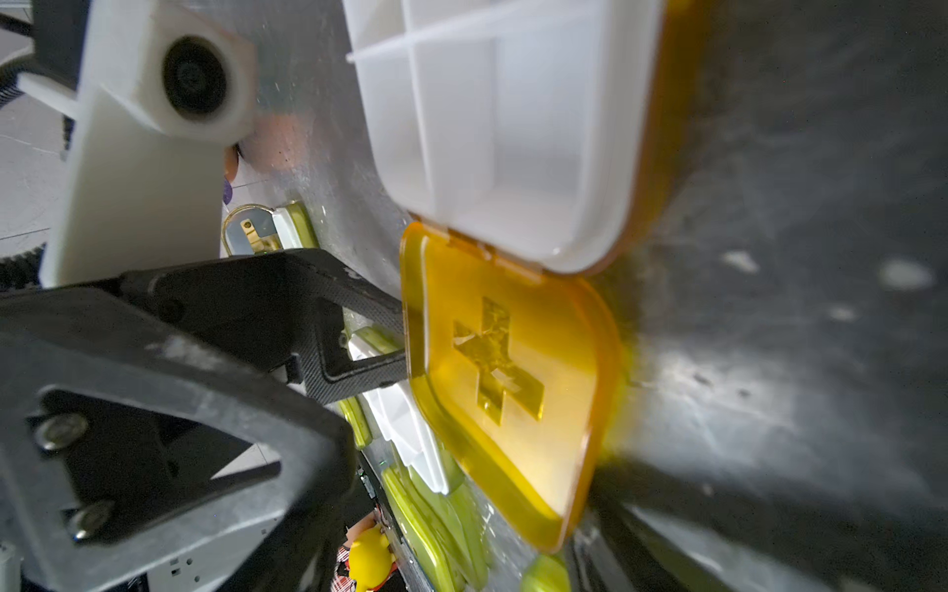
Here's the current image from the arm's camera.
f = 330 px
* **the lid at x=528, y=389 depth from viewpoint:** 80 mm
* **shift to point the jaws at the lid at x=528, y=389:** 17 mm to the right, 33 mm up
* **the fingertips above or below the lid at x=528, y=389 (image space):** below
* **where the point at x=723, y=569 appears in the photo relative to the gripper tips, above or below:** below
